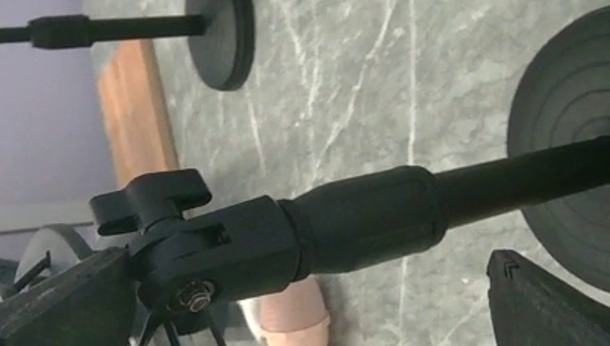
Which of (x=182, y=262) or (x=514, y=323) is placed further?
(x=182, y=262)

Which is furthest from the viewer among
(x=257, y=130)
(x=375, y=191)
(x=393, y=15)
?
(x=257, y=130)

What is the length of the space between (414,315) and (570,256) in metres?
0.137

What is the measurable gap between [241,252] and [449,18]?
20.3cm

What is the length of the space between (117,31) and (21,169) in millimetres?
538

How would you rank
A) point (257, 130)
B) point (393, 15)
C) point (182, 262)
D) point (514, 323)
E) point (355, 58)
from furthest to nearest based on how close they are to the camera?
point (257, 130) → point (355, 58) → point (393, 15) → point (182, 262) → point (514, 323)

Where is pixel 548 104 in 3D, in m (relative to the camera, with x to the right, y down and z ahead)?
(0.096, -0.027, 0.248)

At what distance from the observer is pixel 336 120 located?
0.413 meters

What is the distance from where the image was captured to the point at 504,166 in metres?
0.196

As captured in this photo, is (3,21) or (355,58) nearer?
(355,58)

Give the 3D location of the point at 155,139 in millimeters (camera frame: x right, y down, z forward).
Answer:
(-162, -36, 707)

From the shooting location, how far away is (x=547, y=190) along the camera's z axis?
20.2cm

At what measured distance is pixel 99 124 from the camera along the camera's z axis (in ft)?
3.287

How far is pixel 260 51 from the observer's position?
1.604 ft

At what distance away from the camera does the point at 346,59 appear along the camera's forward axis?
15.47 inches

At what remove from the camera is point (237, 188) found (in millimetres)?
570

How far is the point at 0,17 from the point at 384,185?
0.939 m

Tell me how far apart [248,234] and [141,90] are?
606 mm

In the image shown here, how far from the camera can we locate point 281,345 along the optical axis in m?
0.434

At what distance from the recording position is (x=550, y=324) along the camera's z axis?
104mm

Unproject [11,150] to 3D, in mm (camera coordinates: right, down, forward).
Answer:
(-422, -33, 940)

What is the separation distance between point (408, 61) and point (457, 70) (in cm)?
3.8

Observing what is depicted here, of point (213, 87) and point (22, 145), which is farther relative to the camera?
point (22, 145)
